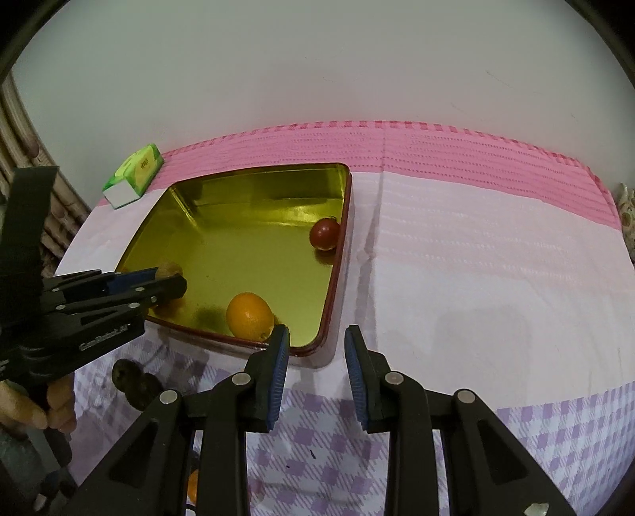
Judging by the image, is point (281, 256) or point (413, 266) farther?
point (281, 256)

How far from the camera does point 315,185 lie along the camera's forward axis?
0.794 ft

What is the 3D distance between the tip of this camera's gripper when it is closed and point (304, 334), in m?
0.057

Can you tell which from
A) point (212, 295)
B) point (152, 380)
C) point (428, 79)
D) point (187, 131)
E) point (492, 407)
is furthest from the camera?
point (187, 131)

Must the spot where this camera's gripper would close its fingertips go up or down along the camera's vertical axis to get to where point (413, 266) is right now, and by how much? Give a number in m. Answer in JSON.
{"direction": "up", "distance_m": 0.040}

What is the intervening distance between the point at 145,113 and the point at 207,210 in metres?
0.396

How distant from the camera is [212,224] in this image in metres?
0.274

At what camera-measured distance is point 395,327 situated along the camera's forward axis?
0.172 m

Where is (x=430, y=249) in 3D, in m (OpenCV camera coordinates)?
(0.103, -0.018, 0.204)

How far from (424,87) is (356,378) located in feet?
1.334

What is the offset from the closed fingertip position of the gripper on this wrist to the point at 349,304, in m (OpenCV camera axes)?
(0.025, -0.009, 0.061)

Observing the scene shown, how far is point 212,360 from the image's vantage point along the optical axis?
0.599 feet

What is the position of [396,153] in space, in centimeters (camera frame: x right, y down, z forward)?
(10.8, -15.6, 28.9)

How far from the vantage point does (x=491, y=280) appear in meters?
0.176

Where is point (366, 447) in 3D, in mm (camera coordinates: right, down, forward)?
(32, 112, 122)

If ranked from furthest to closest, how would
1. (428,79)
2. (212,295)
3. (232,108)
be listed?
(232,108), (428,79), (212,295)

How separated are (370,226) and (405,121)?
0.250m

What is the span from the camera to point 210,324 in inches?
7.95

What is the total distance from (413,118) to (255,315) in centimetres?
38.4

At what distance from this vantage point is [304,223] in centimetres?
24.6

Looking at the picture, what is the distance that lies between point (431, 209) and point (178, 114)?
1.706 ft

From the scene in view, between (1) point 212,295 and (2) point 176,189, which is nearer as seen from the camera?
(1) point 212,295

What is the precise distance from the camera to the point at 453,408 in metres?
0.061

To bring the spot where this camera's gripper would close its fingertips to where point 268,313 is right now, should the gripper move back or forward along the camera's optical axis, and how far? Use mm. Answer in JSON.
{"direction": "forward", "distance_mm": 42}

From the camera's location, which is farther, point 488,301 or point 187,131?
point 187,131

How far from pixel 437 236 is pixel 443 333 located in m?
0.094

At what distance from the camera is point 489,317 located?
160 mm
